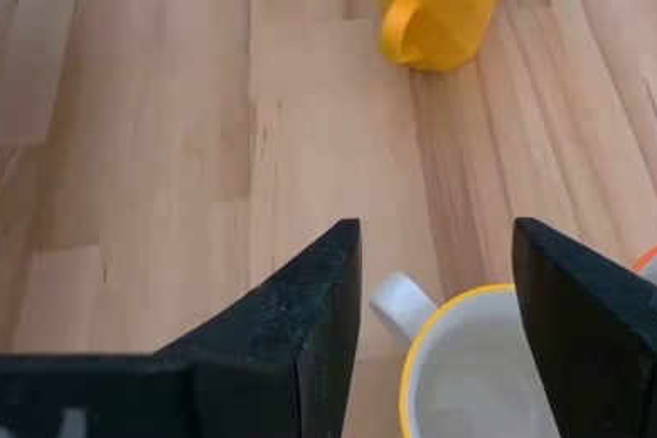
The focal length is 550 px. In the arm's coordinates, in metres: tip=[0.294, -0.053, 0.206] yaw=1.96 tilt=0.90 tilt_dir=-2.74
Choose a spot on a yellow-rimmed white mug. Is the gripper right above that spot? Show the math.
Yellow-rimmed white mug: pixel (472, 395)
Spot straight below the gripper: (430, 346)
Offset right in the image ≈ 0.024 m
Offset up in the image ≈ -0.009 m
Image right, in the arm's axes = (cos(yaw), sin(yaw)) = (cos(1.96), sin(1.96)) = (-0.379, 0.925)
Image up, in the arm's axes = (-sin(yaw), cos(yaw)) = (-0.925, -0.379)
Move = offset right · image right + offset up · image up = 0.024 · (-0.379, 0.925) + (-0.009) · (-0.925, -0.379) = (-0.001, 0.026) m
Target = tip + move = (0.294, -0.053) + (-0.001, 0.026) = (0.293, -0.027) m
Distance to move = √((-0.001)² + 0.026²) = 0.026 m
Lined up (within 0.02 m)? 0.026 ≥ 0.02, so no
